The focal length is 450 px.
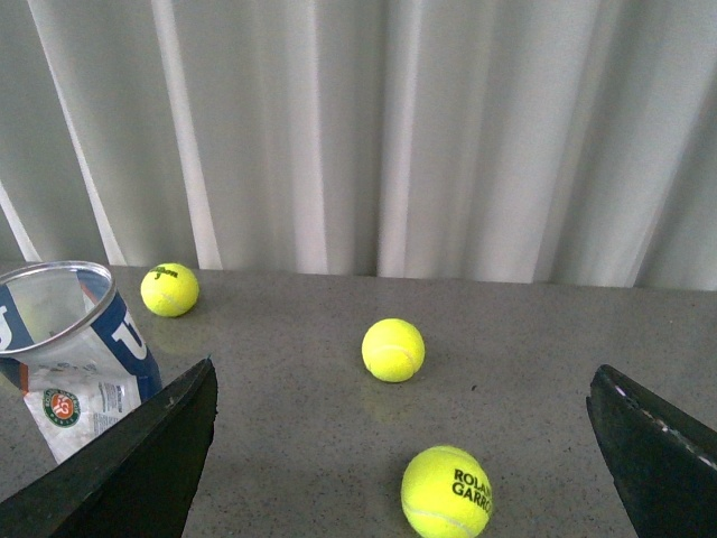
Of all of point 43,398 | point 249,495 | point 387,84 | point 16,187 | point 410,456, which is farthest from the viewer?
point 16,187

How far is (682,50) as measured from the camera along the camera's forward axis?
50.9 cm

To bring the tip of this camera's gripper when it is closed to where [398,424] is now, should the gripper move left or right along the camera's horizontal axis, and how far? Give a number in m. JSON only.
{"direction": "right", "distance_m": 0.031}

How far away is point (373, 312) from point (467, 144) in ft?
0.859

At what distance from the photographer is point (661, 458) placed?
0.254ft

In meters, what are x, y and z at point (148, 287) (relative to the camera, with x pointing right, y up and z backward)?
(-0.263, -0.016, -0.556)

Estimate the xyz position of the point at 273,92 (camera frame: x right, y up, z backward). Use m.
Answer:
(-0.113, 0.241, -0.588)

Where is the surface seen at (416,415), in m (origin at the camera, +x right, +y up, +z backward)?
(0.058, -0.143, -0.452)

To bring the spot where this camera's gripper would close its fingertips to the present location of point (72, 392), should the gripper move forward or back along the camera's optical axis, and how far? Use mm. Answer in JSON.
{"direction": "forward", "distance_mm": 165}

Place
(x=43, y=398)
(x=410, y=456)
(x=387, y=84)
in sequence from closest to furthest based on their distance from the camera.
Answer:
(x=43, y=398) → (x=410, y=456) → (x=387, y=84)

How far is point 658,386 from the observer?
1.633 ft

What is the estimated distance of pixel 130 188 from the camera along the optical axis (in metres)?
0.644

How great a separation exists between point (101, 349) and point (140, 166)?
465 millimetres

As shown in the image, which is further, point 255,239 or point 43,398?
point 255,239

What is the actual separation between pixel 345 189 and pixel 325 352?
0.234 meters

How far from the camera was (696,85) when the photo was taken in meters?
0.520

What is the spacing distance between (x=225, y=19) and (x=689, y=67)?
1.796 ft

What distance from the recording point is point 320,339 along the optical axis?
55.8cm

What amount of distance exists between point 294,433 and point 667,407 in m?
0.389

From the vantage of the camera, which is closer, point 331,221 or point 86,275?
point 86,275

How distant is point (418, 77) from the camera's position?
52.5 cm

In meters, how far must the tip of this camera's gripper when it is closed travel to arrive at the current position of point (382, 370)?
0.378

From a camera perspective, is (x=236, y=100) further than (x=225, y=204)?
No

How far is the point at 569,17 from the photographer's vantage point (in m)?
0.499

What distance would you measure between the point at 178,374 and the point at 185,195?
28.8 centimetres

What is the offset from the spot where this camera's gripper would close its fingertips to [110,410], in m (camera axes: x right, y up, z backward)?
(-0.162, -0.062, -0.173)

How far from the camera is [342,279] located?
0.686 metres
